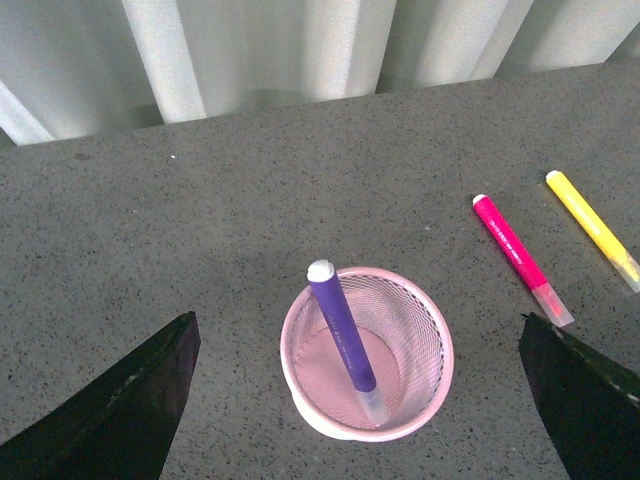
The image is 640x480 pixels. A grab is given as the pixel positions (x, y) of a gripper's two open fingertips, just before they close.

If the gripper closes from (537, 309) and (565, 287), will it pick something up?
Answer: No

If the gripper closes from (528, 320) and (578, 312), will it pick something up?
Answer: No

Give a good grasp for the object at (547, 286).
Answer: [[492, 260], [529, 245]]

